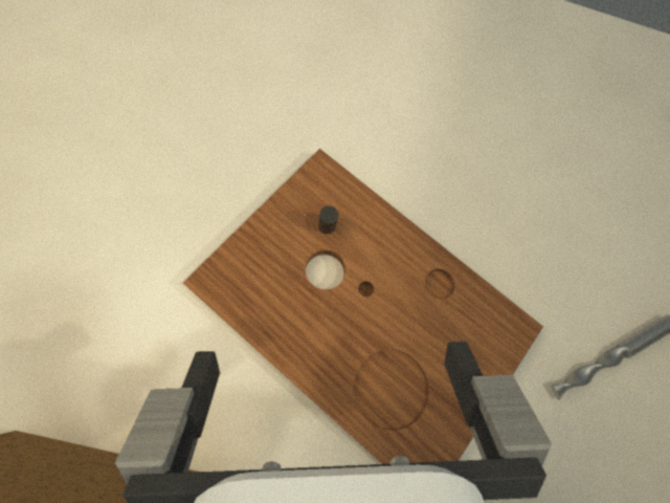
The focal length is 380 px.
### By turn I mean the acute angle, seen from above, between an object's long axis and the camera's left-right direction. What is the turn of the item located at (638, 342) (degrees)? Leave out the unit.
26

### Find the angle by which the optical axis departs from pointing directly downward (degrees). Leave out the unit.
18

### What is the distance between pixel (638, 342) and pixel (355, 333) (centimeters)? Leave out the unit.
18.7

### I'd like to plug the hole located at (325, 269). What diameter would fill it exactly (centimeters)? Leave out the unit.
2.6

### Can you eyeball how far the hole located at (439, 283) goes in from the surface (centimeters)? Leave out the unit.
0.5

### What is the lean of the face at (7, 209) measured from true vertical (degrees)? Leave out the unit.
90

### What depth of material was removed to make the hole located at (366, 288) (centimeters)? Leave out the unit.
1.0

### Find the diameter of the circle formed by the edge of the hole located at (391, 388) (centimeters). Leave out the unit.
4.5

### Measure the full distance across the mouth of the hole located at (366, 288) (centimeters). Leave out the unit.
1.0

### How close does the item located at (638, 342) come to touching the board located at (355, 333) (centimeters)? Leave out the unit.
2.5

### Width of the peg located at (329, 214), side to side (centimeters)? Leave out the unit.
1.2

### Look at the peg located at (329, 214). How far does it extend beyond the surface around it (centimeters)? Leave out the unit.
2.0

